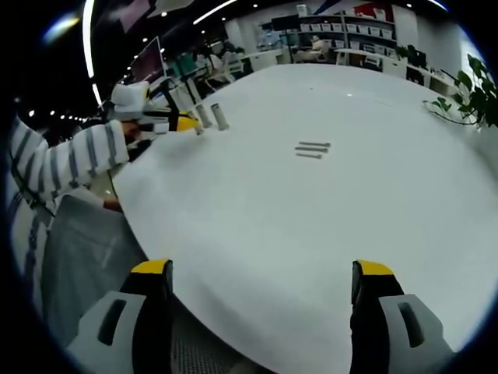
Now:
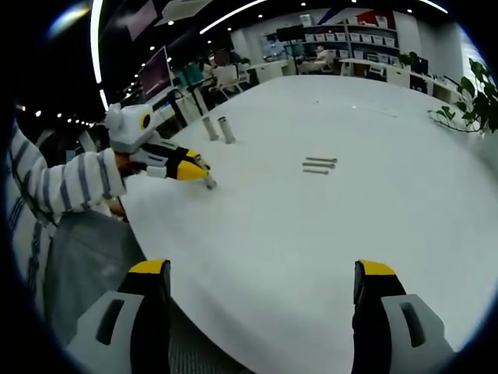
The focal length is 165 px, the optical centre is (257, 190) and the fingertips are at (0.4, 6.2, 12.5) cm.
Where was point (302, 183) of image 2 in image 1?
[295, 169]
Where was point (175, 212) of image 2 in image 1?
[169, 198]
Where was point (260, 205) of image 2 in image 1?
[253, 189]
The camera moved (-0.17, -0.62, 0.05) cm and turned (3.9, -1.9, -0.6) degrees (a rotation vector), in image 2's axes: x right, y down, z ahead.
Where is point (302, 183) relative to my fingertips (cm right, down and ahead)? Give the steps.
Match in image 1: (295, 169)
Lens distortion: small
With the camera's turn undone = (295, 169) rotated by (-3.9, 1.9, 0.6) degrees = (301, 181)
Parallax in y = 181 − 183 = -2 px, too small to triangulate
Depth ≈ 22.8 cm
Right of the camera ≈ 6.5 cm
Down from the camera ≈ -0.9 cm
Offset = (right, down, depth) − fingertips = (6.5, -0.9, 22.8) − (0.4, 6.2, 12.5) = (6.1, -7.1, 10.3) cm
Between the fingers? no
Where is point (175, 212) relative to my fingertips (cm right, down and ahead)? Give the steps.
Match in image 1: (169, 198)
Lens distortion: small
With the camera's turn undone = (169, 198) rotated by (-3.9, 1.9, 0.6) degrees = (175, 208)
Parallax in y = 208 − 212 = -4 px, too small to triangulate
Depth ≈ 26.1 cm
Right of the camera ≈ -14.2 cm
Down from the camera ≈ 3.9 cm
Offset = (right, down, depth) − fingertips = (-14.2, 3.9, 26.1) − (0.4, 6.2, 12.5) = (-14.6, -2.3, 13.6) cm
Between the fingers? no
